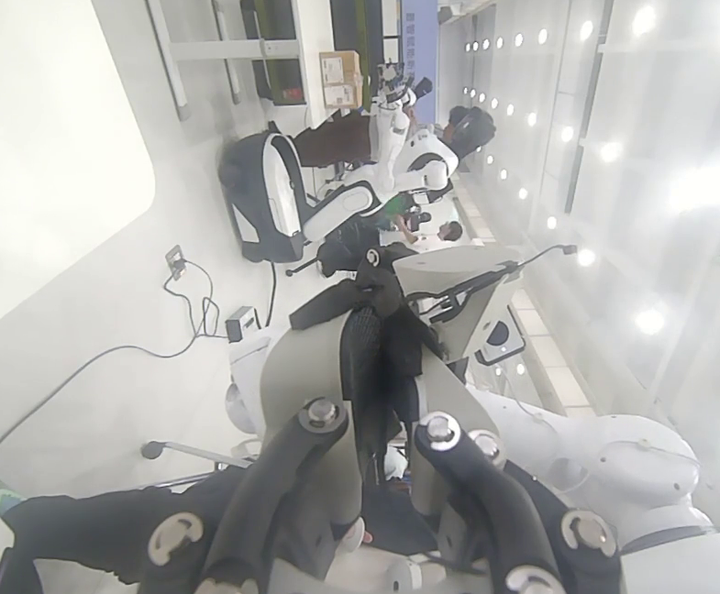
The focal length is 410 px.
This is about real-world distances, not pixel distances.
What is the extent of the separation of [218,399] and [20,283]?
1929mm

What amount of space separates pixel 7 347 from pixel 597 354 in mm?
5179

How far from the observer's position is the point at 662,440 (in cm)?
43.4

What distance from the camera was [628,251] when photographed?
4.305 m

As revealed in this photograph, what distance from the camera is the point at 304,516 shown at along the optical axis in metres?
0.081

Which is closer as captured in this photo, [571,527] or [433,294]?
[571,527]

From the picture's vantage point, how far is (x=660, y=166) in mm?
3898

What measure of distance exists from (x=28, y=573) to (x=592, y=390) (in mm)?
5270

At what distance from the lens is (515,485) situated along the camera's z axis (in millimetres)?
76

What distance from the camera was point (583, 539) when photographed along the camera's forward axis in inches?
2.62

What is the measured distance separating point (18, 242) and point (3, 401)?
1013mm

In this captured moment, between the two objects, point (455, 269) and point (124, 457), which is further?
point (124, 457)

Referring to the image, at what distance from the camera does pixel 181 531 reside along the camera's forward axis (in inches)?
2.89

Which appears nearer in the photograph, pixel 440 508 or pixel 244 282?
pixel 440 508

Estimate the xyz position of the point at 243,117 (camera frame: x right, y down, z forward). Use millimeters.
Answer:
(-693, -1080, 2668)

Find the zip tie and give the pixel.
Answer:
(502,268)

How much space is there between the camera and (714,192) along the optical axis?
331.5 centimetres

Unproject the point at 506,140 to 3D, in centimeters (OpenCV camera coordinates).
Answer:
(245.5, -253.0, 674.2)
